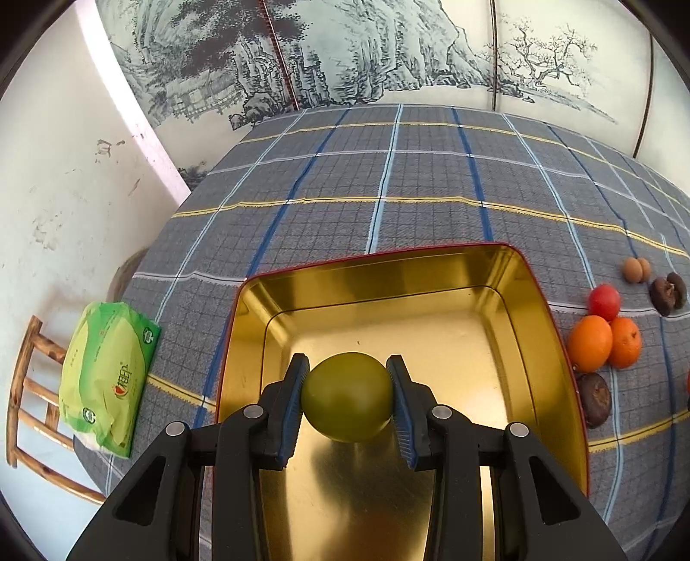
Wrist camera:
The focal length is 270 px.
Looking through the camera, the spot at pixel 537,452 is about 51 millimetres away.
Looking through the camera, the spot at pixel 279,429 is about 74 millimetres away.
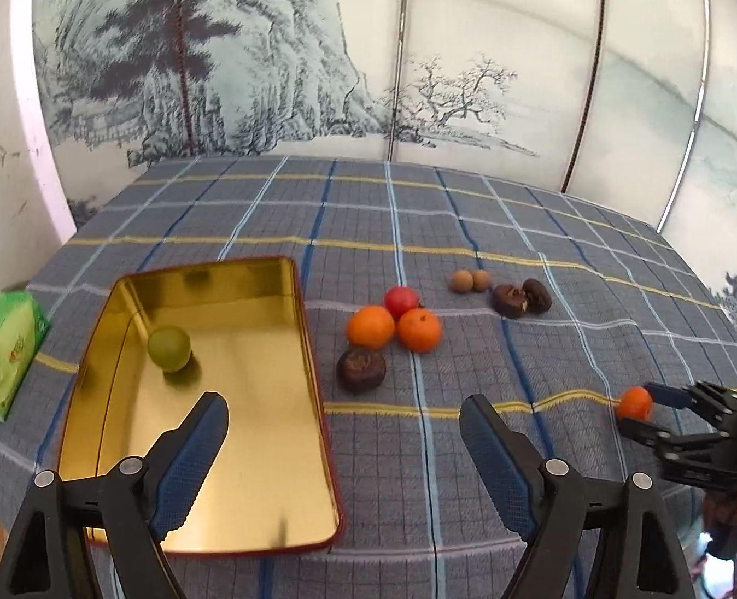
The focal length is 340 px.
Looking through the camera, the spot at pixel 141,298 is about 274 millimetres away.
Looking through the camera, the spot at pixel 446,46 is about 591 millimetres away.
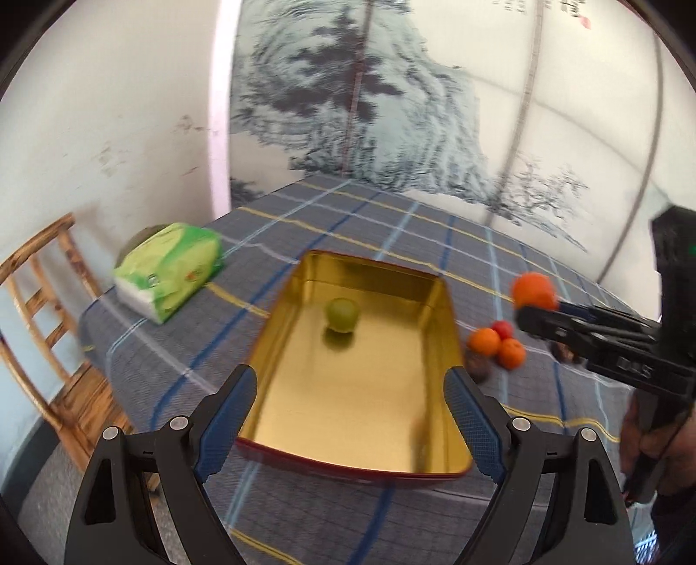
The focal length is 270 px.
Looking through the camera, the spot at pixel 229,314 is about 287 millimetres away.
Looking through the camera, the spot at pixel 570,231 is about 631 millimetres away.
